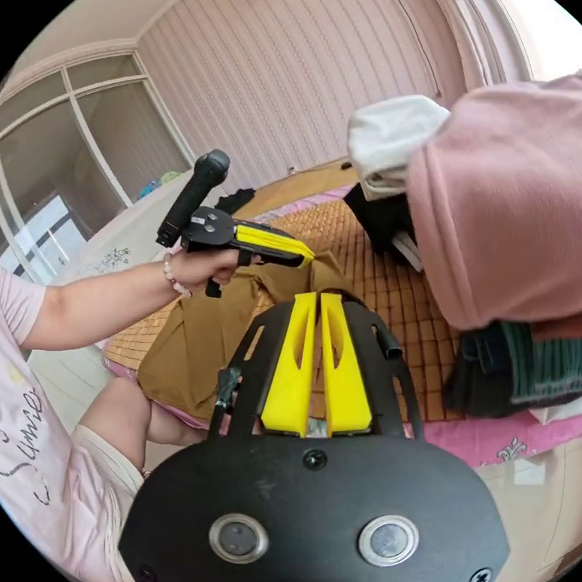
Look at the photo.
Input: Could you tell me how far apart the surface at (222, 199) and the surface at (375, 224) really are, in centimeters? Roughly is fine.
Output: 168
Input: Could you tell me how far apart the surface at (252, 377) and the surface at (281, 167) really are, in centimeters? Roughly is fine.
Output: 192
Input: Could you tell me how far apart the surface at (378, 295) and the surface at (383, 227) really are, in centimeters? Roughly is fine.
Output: 13
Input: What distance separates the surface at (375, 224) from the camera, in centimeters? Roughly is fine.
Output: 37
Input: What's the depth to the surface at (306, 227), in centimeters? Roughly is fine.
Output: 72
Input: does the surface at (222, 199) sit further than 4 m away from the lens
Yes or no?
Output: no
